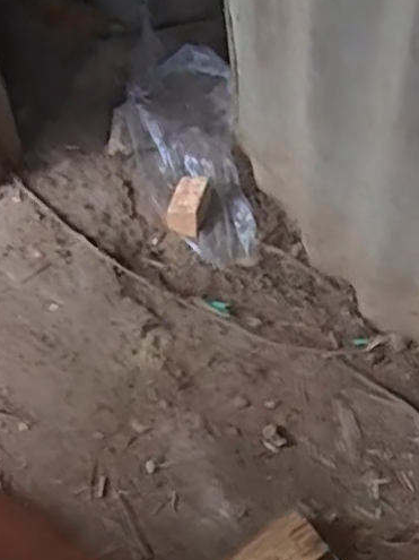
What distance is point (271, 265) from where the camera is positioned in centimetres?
67.4

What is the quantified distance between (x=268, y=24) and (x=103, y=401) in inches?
12.13

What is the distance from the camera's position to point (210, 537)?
0.556 m

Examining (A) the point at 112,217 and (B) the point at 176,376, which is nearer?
(B) the point at 176,376

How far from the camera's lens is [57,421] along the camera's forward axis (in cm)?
60.0

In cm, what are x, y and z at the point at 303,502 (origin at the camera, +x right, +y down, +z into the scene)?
(7.0, 16.7, 56.6)

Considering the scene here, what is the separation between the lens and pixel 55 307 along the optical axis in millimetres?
647

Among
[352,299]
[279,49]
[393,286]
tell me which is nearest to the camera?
[279,49]

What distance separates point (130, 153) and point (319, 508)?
35.9cm

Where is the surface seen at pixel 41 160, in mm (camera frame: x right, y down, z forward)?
(-158, -112, 723)

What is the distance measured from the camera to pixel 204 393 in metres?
0.610

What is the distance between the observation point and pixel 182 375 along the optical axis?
61.7cm

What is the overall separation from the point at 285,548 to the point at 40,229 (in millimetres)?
347

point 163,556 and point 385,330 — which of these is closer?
point 163,556

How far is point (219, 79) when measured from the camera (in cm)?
74.4

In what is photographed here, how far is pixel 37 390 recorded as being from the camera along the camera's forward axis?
61.1 centimetres

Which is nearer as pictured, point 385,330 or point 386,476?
point 386,476

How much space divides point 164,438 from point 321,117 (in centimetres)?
26.7

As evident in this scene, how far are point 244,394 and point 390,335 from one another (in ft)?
0.440

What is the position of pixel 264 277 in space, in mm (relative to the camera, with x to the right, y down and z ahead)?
(49, -1, 668)

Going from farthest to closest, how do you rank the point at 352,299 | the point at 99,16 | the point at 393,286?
the point at 99,16
the point at 352,299
the point at 393,286

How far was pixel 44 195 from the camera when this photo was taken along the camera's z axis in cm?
70.0

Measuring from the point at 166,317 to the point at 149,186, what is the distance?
0.450 ft
